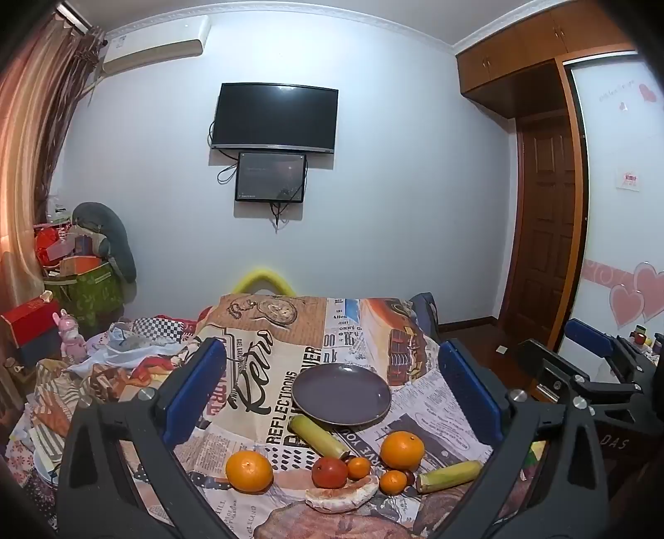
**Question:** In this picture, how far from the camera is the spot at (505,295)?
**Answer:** Approximately 1.98m.

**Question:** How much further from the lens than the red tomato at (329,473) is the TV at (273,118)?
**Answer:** Approximately 1.00m.

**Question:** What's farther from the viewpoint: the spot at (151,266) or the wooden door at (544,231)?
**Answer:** The wooden door at (544,231).

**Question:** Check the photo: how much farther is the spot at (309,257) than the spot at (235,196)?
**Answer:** Approximately 0.25m.

